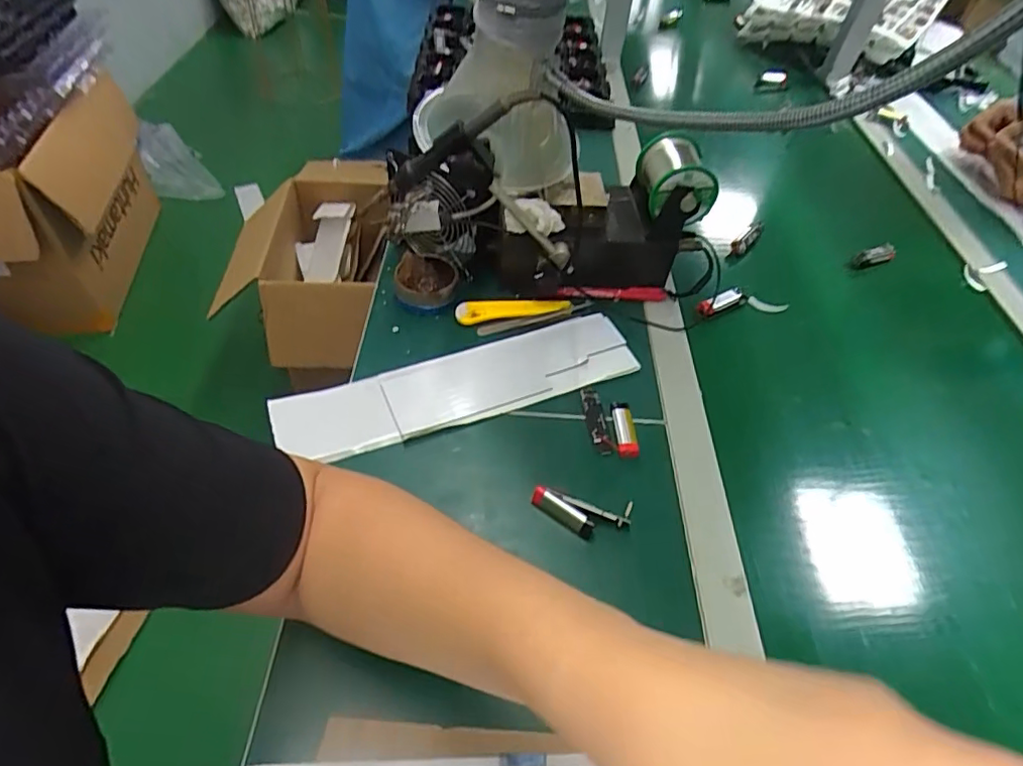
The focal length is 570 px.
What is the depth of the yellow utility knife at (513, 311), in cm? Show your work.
Edge pixels: (455, 315), (570, 302)
Physical span parallel to the image plane ≈ 12.1 cm
Span in the image = sqrt((570 - 455)^2 + (315 - 302)^2) = 116 px
Depth = focal length * physical span / span in the image = 570 * 12.1 / 116 = 59.5 cm
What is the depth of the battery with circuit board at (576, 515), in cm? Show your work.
Edge pixels: (531, 503), (630, 521)
Physical span parallel to the image plane ≈ 7.9 cm
Span in the image = sqrt((630 - 531)^2 + (521 - 503)^2) = 101 px
Depth = focal length * physical span / span in the image = 570 * 7.9 / 101 = 44.6 cm
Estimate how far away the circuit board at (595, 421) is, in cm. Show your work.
Edge pixels: (587, 388), (605, 454)
Physical span parallel to the image plane ≈ 6.2 cm
Span in the image = sqrt((605 - 587)^2 + (454 - 388)^2) = 68 px
Depth = focal length * physical span / span in the image = 570 * 6.2 / 68 = 52.0 cm
